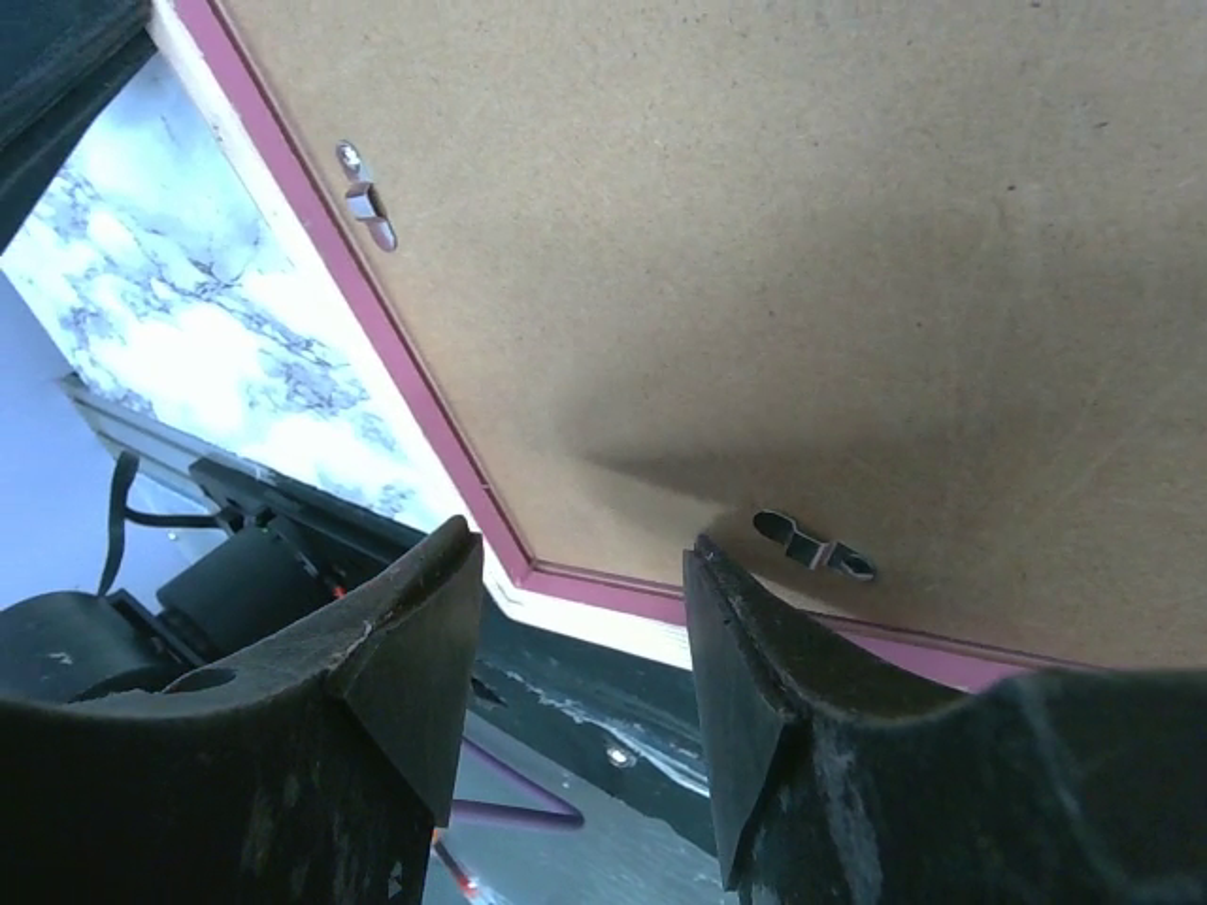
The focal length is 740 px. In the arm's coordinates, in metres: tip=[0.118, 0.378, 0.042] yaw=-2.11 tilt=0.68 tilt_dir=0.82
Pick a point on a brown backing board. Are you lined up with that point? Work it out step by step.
Brown backing board: at (849, 264)
Spot straight below the gripper: (638, 499)
Gap right in the image ≈ 0.034 m
Gap up in the image ≈ 0.066 m
Image right, in the arm's axes = (cos(yaw), sin(yaw)) = (cos(-2.11), sin(-2.11)) = (-0.513, -0.858)
Image up, in the arm's axes = (-sin(yaw), cos(yaw)) = (0.858, -0.513)
Move = gap right × image right + gap up × image up = 0.034 × (-0.513, -0.858) + 0.066 × (0.858, -0.513) = (0.039, -0.063) m
Goal = tip + move = (0.118, 0.378) + (0.039, -0.063) = (0.157, 0.315) m
Length of the move = √(0.039² + (-0.063)²) = 0.074 m
Lined up (within 0.02 m)? 0.074 ≥ 0.02, so no
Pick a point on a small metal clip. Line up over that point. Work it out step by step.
Small metal clip: at (815, 555)
Spot straight below the gripper: (638, 499)
Gap right in the image ≈ 0.039 m
Gap up in the image ≈ 0.007 m (as if seen from straight overhead; perspective puts the point's pixel below the landing spot)
Image right, in the arm's axes = (cos(yaw), sin(yaw)) = (cos(-2.11), sin(-2.11)) = (-0.513, -0.858)
Image up, in the arm's axes = (-sin(yaw), cos(yaw)) = (0.858, -0.513)
Move = gap right × image right + gap up × image up = 0.039 × (-0.513, -0.858) + 0.007 × (0.858, -0.513) = (-0.014, -0.037) m
Goal = tip + move = (0.118, 0.378) + (-0.014, -0.037) = (0.104, 0.341) m
Length of the move = √((-0.014)² + (-0.037)²) = 0.040 m
Lined up before moving (within 0.02 m)? 0.040 ≥ 0.02, so no
